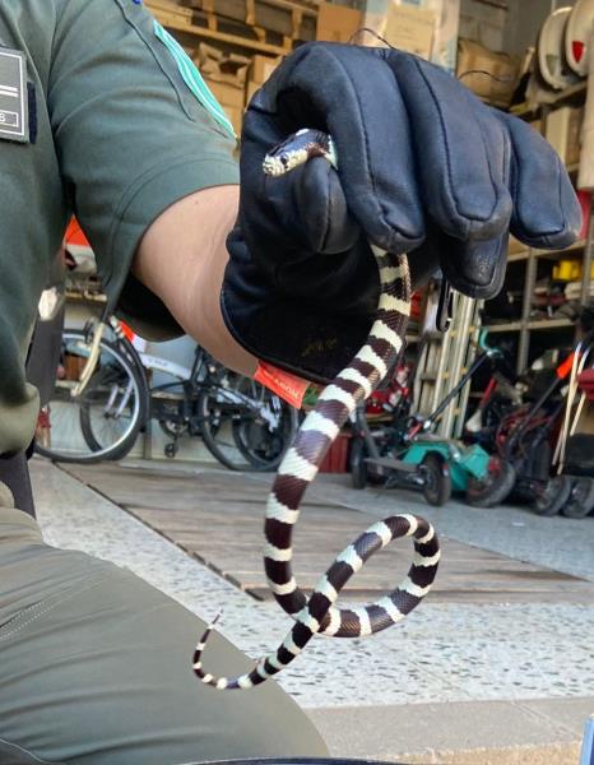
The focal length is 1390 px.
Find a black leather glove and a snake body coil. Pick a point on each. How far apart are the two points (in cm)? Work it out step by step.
Black leather glove: pixel (377, 196), depth ≈ 64.2 cm
Snake body coil: pixel (309, 467), depth ≈ 61.6 cm
Gap in the image plane ≈ 12.7 cm
Depth gap = 64.2 - 61.6 = 2.6 cm
Straight-line distance = sqrt(gap in the image plane^2 + depth gap^2) = sqrt(12.7^2 + 2.6^2) = 13.0 cm
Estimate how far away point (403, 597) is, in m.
0.665
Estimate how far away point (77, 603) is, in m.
0.727
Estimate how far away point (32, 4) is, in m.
0.802
